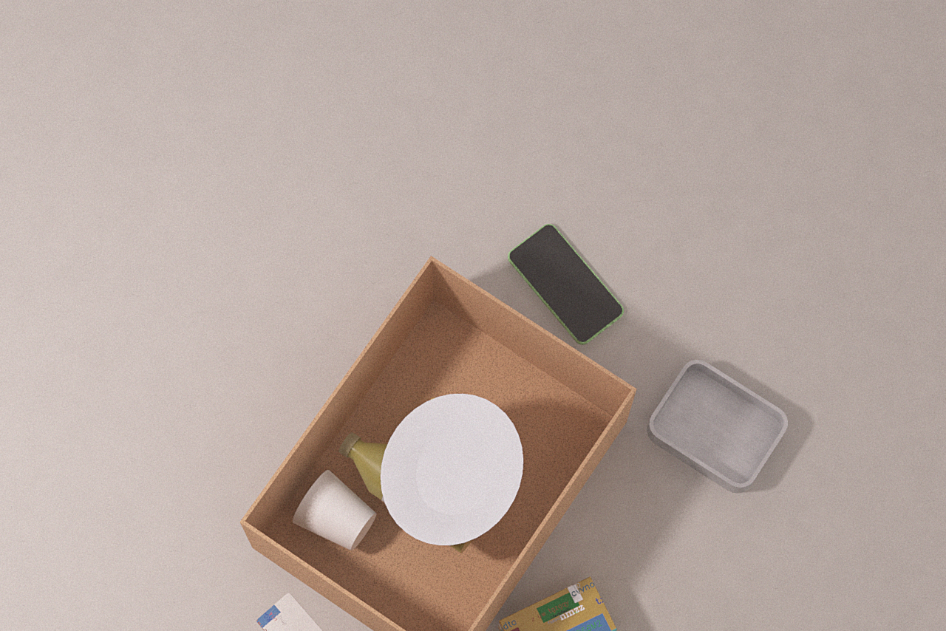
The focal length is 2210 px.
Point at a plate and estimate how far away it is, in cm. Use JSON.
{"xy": [451, 469], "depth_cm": 267.8}
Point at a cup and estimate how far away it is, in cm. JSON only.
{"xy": [334, 512], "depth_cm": 271.4}
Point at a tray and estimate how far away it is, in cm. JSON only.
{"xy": [717, 426], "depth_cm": 282.2}
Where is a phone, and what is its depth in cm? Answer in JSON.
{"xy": [565, 284], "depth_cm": 286.9}
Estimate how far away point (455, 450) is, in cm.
268.3
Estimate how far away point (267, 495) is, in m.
2.644
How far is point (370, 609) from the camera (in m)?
2.586
